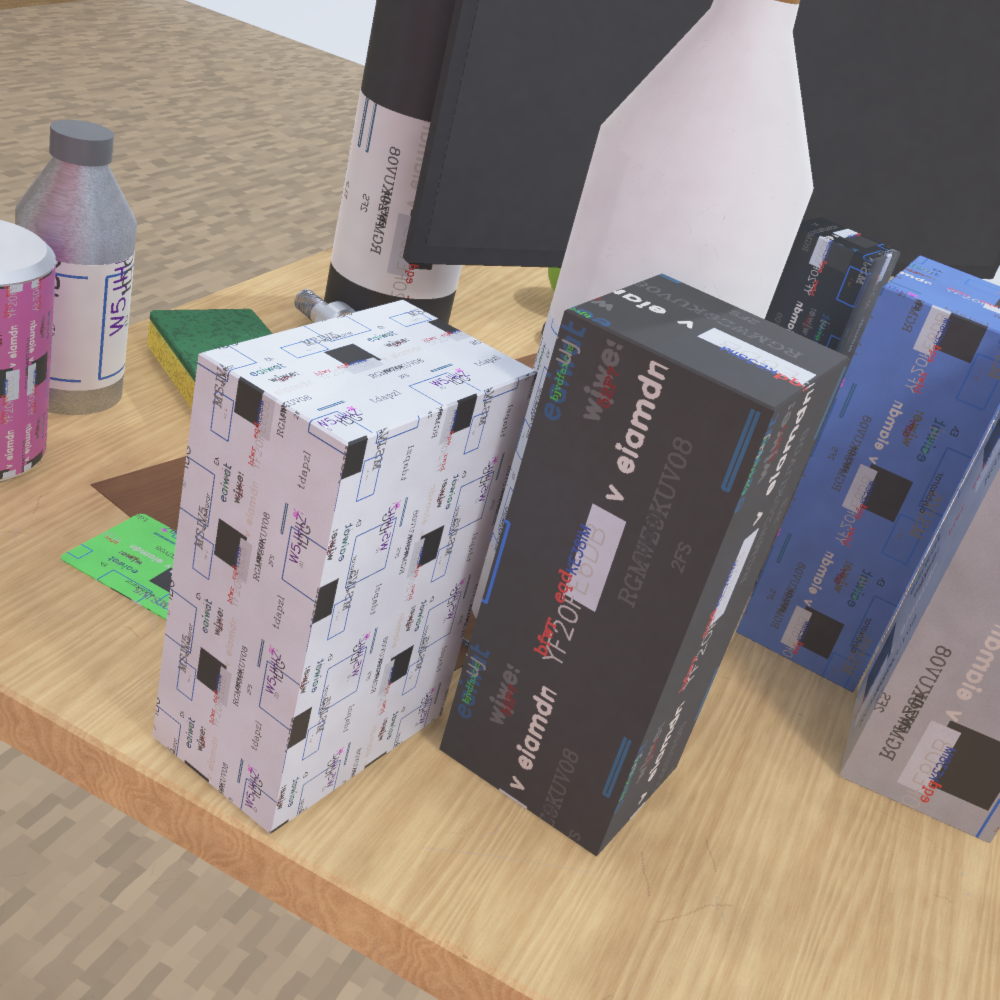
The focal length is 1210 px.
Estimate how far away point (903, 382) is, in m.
0.535
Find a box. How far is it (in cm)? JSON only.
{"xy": [330, 547], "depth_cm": 37.4}
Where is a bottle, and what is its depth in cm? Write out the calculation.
Pixel: (85, 265)
Edges: (58, 121), (108, 408)
Size in the image = √((108 − 58)² + (408 − 121)²) = 291 px
Actual size ≈ 15.1 cm
Depth = focal length × actual size ÷ size in the image = 1210 × 15.1 ÷ 291 = 62.8 cm
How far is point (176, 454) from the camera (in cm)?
64.0
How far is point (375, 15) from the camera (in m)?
0.731
